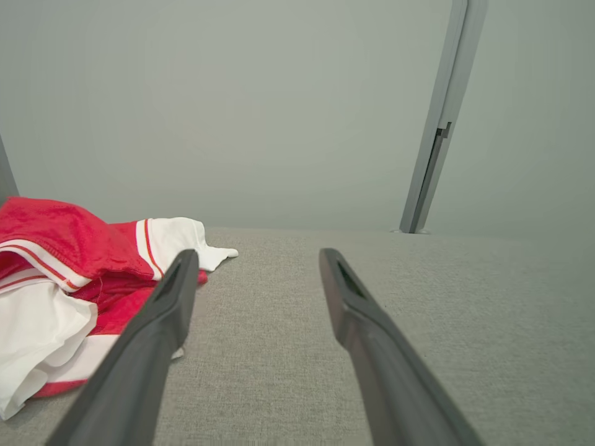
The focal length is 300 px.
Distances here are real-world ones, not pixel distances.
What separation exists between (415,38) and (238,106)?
1.222 ft

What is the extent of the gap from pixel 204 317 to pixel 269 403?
10.2 centimetres

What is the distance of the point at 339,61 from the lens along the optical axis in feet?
2.060

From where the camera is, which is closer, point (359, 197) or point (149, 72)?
point (149, 72)

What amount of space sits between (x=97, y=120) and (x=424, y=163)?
74.1 cm

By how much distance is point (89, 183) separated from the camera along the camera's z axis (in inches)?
26.79

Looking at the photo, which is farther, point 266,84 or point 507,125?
point 507,125

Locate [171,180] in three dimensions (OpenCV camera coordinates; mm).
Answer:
(-299, -101, 696)

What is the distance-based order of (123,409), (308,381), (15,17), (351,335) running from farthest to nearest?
1. (15,17)
2. (308,381)
3. (351,335)
4. (123,409)

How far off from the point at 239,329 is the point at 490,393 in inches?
7.81

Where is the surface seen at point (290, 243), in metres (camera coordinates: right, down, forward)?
(-0.011, 0.030, 0.426)

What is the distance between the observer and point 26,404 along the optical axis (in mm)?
185

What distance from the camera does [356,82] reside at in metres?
0.647

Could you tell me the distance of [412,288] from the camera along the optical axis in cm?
33.8

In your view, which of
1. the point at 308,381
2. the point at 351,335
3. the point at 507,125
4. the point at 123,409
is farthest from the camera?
the point at 507,125

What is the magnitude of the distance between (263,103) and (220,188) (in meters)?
0.213

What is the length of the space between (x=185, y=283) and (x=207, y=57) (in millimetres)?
639

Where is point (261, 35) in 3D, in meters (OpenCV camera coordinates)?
(-0.071, -0.365, 0.596)

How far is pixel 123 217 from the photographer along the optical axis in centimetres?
71.8

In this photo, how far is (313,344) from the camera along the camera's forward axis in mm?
254

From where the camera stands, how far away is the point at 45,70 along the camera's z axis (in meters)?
0.574

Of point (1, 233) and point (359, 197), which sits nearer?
point (1, 233)

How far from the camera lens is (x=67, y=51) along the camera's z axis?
56.6 centimetres
